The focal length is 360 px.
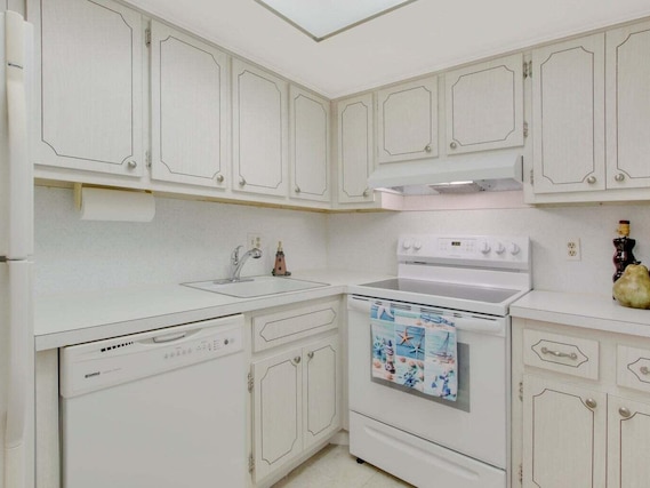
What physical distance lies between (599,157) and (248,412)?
189cm

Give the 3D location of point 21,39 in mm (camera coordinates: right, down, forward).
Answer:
(-714, -480, 828)

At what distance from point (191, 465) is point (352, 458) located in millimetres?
1021

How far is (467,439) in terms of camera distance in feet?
5.24

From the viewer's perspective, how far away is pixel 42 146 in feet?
4.04

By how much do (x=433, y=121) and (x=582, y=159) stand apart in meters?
0.74

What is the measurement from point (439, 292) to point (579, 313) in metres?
0.62

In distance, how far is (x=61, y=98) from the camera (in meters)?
1.28

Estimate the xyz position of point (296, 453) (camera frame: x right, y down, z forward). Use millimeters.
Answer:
(-143, 1034, 1798)

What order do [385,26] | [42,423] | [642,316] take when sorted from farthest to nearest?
[385,26] > [642,316] > [42,423]

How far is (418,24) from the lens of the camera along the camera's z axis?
1661mm

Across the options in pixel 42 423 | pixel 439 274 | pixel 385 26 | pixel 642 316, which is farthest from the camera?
pixel 439 274

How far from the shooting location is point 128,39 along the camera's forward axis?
4.77 ft

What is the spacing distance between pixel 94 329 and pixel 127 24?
3.98ft

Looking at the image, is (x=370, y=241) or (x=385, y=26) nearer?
(x=385, y=26)

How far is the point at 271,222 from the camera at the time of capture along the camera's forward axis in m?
2.47

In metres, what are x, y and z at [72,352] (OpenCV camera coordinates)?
(-0.73, 0.32, 1.03)

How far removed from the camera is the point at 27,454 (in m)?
0.88

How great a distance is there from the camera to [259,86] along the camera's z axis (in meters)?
2.00

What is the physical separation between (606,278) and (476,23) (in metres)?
1.35

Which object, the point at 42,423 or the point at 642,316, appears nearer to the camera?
the point at 42,423

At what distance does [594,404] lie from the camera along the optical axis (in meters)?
1.37
